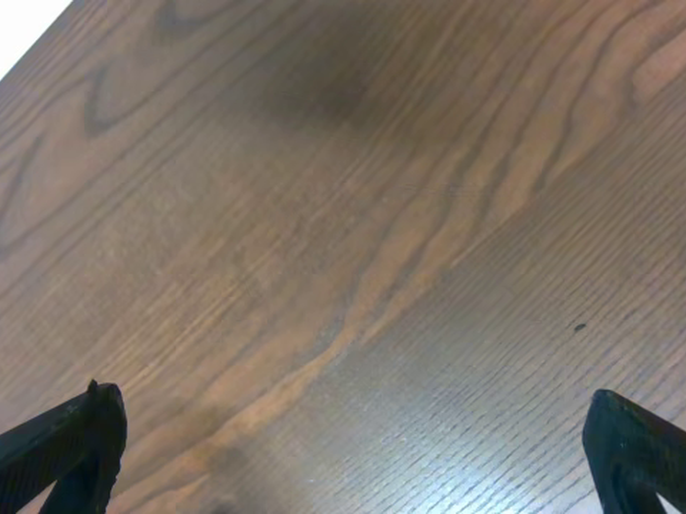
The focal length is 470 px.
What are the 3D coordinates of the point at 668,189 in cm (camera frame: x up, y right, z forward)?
(3.9, 18.7, 26.0)

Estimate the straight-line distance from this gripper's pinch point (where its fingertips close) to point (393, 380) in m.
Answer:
0.205

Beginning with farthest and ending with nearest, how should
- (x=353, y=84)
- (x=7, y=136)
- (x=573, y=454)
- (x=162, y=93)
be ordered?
(x=7, y=136)
(x=162, y=93)
(x=353, y=84)
(x=573, y=454)

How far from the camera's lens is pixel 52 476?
75mm

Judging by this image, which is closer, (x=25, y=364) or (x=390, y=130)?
(x=390, y=130)

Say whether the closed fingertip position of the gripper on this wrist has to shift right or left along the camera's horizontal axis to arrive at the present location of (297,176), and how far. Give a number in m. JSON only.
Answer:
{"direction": "left", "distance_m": 0.032}

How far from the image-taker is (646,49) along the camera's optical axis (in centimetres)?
26.6

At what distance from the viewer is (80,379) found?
13.71 inches

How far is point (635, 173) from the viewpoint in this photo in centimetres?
26.4

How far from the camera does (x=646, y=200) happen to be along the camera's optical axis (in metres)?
0.262

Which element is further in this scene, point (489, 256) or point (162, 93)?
point (162, 93)

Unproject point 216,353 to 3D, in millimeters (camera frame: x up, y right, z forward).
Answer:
(-67, -87, 323)

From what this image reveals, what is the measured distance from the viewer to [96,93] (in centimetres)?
35.7

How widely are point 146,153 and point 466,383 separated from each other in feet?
0.905

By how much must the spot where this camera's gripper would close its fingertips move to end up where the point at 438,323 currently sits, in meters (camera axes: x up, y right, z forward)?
(-0.007, 0.057, 0.193)

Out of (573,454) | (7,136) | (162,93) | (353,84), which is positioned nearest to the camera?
(573,454)

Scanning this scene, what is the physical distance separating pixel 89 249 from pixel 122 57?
14.7 centimetres

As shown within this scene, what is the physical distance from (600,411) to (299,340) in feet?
0.770

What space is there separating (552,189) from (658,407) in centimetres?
13.8

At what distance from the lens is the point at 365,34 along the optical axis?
0.308 meters

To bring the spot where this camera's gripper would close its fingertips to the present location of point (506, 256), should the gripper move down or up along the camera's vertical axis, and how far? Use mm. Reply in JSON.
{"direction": "up", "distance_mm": 35}

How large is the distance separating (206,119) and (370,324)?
0.187 meters

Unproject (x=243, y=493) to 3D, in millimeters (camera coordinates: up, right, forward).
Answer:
(-159, -67, 313)

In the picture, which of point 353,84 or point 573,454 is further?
point 353,84

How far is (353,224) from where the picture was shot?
0.996 feet

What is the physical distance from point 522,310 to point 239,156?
0.213 m

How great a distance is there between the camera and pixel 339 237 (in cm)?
30.5
